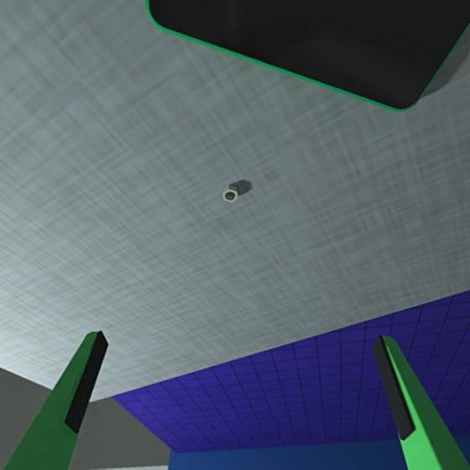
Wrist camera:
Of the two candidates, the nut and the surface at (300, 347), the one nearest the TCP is the nut.
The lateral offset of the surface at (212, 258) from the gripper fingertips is 22 millimetres to the left.
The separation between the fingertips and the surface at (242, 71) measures 131 millimetres.
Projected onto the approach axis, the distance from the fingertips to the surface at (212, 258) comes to 113 millimetres.
